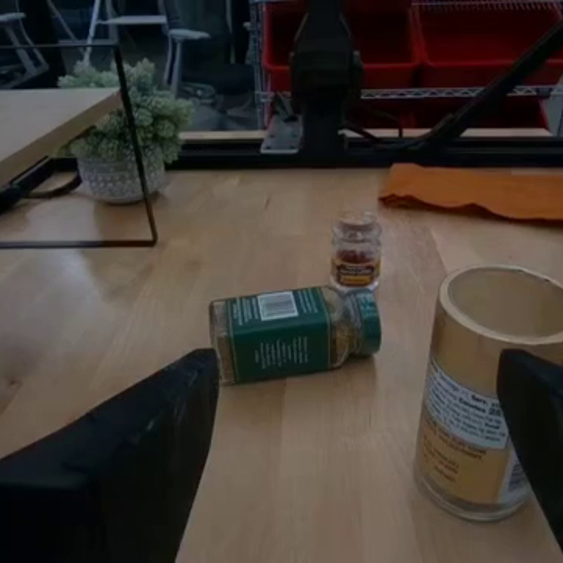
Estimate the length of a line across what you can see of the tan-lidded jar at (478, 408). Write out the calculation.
Real size ≈ 12.0 cm
Edge pixels: (445, 508), (525, 269)
Size in the image = √((525 − 445)² + (508 − 269)²) = 252 px
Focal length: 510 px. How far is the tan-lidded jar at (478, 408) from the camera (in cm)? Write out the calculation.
Depth = focal length × real size ÷ size in the image = 510 × 12.0 ÷ 252 = 24.3 cm
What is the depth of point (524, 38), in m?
1.925
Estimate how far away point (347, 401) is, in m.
0.311
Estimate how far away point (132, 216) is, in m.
0.550
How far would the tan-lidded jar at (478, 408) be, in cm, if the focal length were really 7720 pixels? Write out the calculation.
Depth = focal length × real size ÷ size in the image = 7720 × 12.0 ÷ 252 = 367.6 cm
